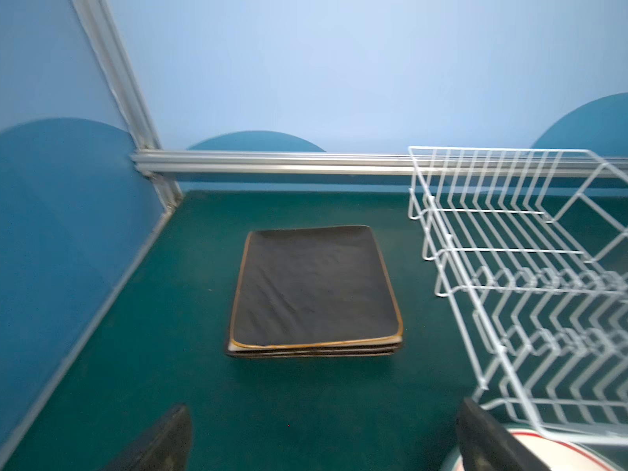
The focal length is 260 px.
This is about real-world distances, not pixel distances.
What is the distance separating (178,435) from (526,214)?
639mm

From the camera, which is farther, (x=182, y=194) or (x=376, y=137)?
(x=182, y=194)

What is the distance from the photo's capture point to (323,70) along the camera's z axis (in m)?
0.478

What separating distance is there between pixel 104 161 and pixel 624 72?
36.08 inches

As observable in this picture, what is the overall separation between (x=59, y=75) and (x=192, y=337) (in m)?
0.415

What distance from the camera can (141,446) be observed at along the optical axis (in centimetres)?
6.4

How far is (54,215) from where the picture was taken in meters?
0.395

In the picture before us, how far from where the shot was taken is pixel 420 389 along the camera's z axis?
0.279 meters

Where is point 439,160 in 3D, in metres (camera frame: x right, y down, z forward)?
(0.241, -0.130, 0.505)

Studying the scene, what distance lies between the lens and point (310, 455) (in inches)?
9.44

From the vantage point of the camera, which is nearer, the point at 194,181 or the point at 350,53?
the point at 350,53

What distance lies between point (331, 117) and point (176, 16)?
10.95 inches

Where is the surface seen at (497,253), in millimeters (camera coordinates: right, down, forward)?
(306, 29, 426)

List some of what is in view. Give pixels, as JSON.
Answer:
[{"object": "white wire dish rack", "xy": [522, 253]}]

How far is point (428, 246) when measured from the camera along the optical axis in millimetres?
442

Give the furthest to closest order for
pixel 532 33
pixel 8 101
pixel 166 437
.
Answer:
pixel 532 33 → pixel 8 101 → pixel 166 437

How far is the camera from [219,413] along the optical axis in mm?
269

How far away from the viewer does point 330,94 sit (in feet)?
1.640
